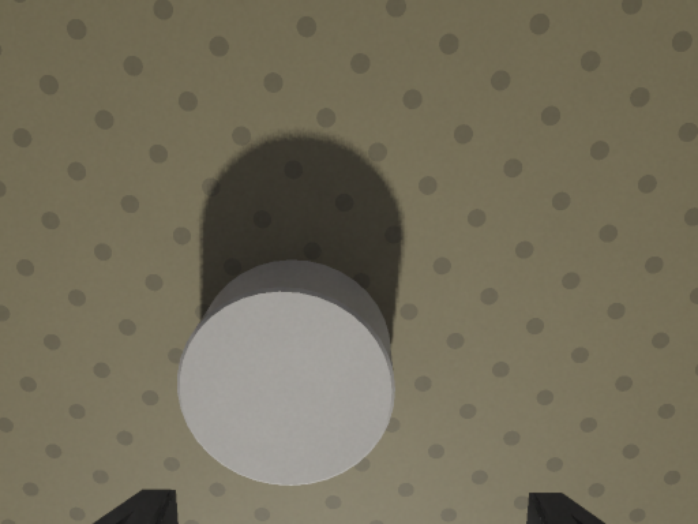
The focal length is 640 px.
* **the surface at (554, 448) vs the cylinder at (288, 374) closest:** The cylinder at (288, 374)
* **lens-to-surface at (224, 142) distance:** 14.8cm
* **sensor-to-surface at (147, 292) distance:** 15.8cm
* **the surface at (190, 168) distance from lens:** 14.9cm
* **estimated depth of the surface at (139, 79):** 14.4cm
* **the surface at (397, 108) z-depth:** 14.5cm
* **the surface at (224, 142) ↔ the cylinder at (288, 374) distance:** 5.5cm
